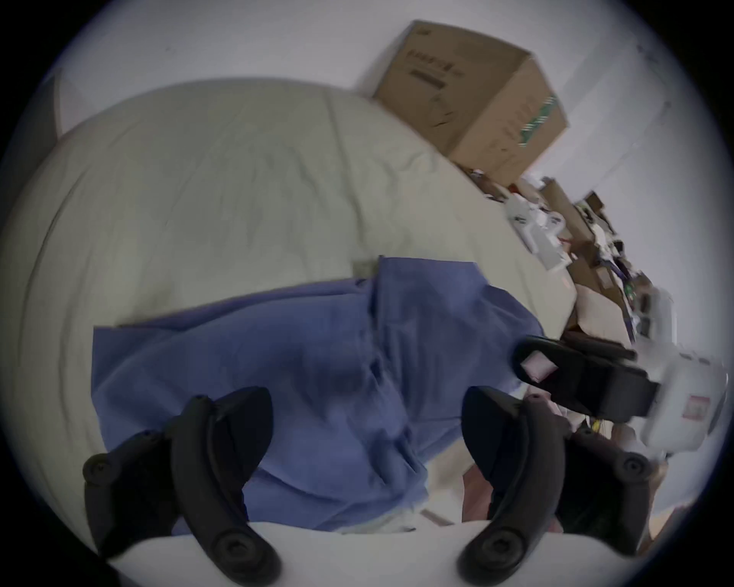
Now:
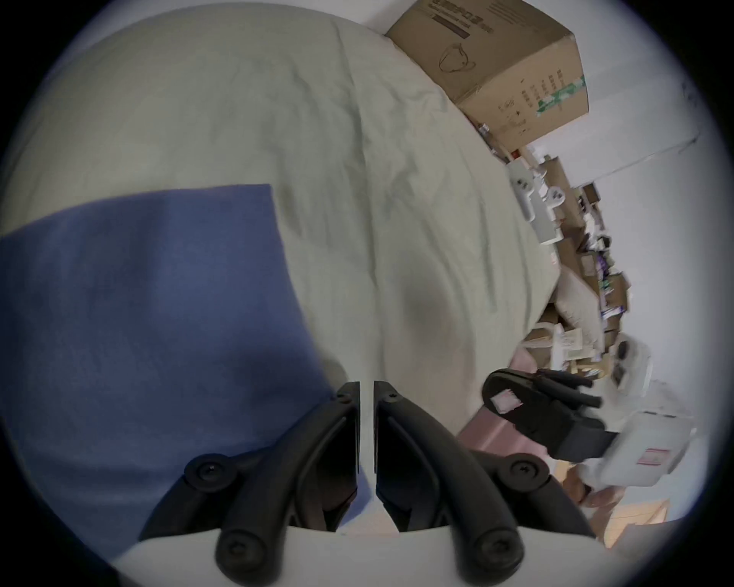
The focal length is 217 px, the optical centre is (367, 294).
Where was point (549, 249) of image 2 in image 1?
[560, 274]
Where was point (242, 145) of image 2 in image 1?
[271, 250]
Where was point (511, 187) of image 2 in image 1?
[510, 225]
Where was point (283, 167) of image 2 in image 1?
[305, 267]
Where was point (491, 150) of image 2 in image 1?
[485, 195]
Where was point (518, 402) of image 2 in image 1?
moved
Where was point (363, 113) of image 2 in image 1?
[363, 200]
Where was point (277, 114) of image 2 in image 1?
[293, 216]
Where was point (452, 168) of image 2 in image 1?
[446, 231]
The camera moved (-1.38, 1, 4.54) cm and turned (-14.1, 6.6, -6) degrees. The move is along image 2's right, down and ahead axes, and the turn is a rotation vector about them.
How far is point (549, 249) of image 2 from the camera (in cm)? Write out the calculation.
Same point in image 1: (560, 274)
Lens distortion: too large to triangulate
Estimated depth ≈ 59.7 cm
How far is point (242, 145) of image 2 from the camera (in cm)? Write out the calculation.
Same point in image 1: (271, 250)
Lens distortion: too large to triangulate
Estimated depth ≈ 10.9 cm
